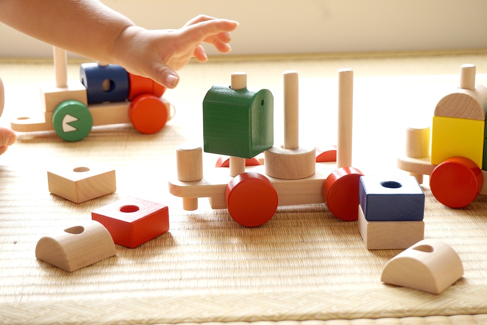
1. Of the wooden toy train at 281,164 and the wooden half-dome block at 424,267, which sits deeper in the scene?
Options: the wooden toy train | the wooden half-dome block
the wooden toy train
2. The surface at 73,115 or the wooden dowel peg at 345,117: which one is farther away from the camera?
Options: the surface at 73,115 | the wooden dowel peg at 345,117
the surface at 73,115
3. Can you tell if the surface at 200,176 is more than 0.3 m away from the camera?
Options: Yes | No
Yes
